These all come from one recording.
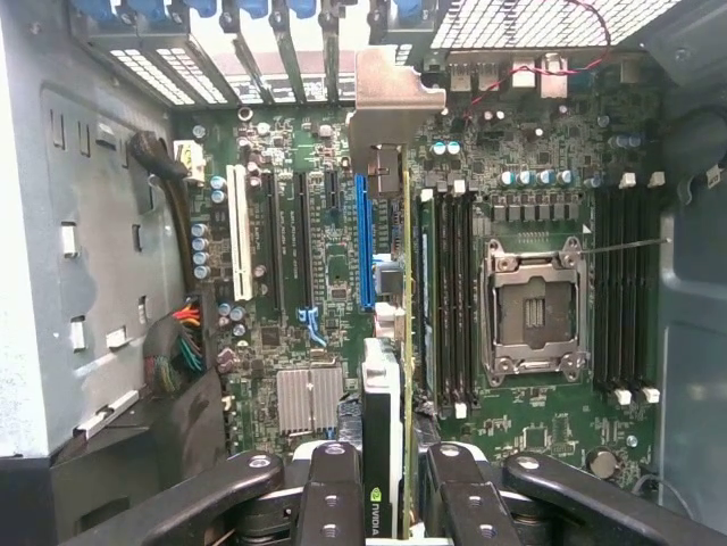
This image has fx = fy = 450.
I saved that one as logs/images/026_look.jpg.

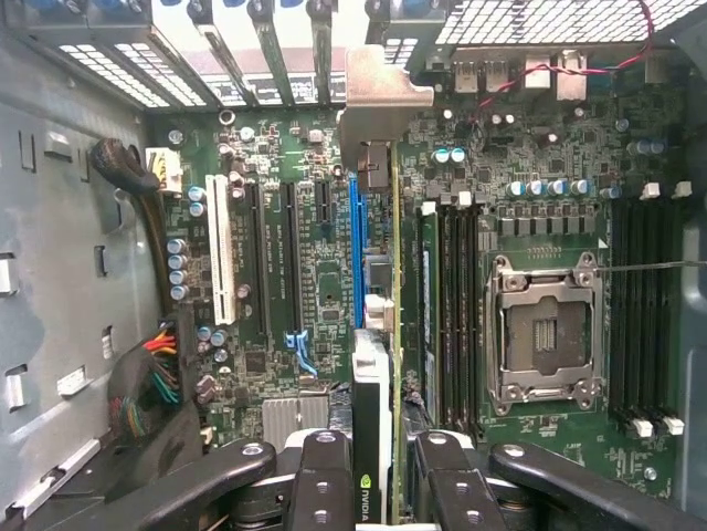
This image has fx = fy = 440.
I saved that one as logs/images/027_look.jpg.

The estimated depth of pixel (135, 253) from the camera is 23.5 cm.
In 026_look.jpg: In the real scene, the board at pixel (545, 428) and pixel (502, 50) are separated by 25.3 cm, point to point.
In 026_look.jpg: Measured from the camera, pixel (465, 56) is 26.6 cm away.
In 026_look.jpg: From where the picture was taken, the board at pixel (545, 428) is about 31.9 cm away.
